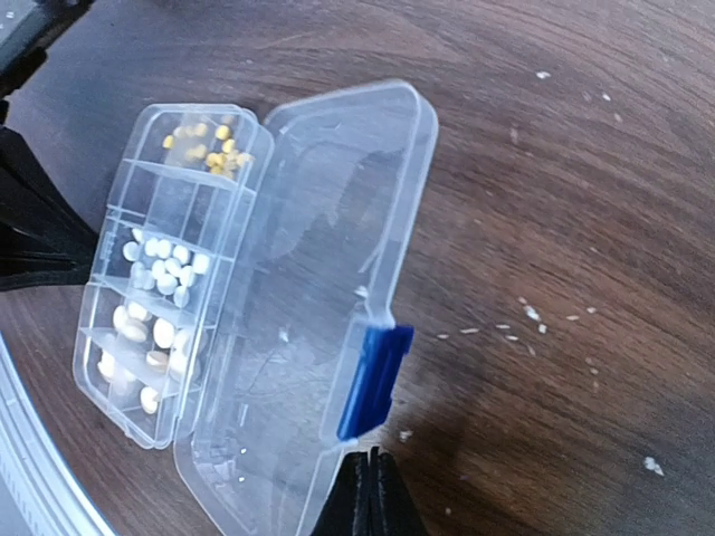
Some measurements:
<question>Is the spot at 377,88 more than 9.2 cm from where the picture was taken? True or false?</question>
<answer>true</answer>
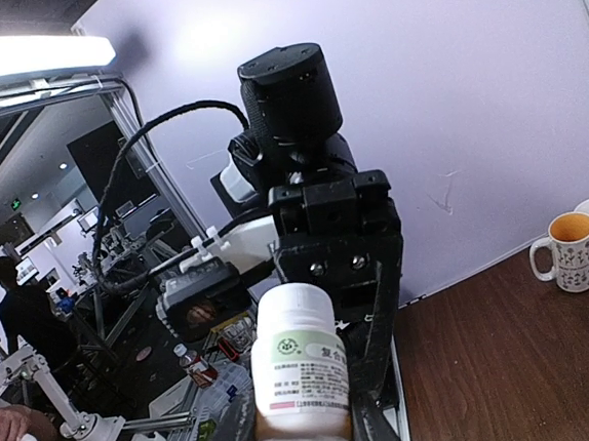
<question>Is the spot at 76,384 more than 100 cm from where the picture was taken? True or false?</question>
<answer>true</answer>
